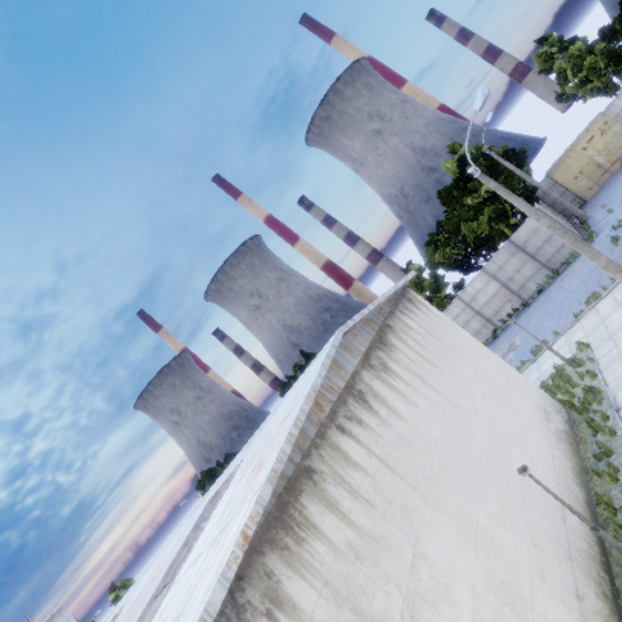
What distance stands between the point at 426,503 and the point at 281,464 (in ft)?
13.8

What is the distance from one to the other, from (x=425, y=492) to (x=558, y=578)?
361 cm

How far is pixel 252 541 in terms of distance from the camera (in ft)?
26.9

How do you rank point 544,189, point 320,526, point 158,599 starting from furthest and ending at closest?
point 544,189, point 158,599, point 320,526

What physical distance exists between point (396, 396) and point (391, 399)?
31 centimetres

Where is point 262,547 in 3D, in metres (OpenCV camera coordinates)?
(-0.79, 3.68, 8.24)

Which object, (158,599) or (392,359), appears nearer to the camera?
(158,599)

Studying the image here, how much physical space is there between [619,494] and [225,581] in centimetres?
1304

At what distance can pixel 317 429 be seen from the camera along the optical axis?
11050mm

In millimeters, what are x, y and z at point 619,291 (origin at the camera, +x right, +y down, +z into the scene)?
(14408, -1082, 23925)

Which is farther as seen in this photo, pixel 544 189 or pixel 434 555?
pixel 544 189

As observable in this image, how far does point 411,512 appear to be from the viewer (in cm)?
1088

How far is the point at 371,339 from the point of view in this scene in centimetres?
1561

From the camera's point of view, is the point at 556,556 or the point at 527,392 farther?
the point at 527,392

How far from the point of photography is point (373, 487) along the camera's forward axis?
1074 centimetres

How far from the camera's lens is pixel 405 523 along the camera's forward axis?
1054 centimetres

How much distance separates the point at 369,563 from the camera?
9.29 meters

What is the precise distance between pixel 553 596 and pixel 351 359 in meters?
6.66

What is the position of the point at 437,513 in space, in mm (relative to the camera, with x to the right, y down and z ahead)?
(2685, 4265, 11334)

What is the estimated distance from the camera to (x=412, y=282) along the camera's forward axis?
39.4 metres

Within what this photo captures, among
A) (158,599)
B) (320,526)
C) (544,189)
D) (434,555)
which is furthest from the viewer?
(544,189)

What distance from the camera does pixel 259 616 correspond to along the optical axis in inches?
293

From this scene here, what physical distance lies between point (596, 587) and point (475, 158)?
38801mm
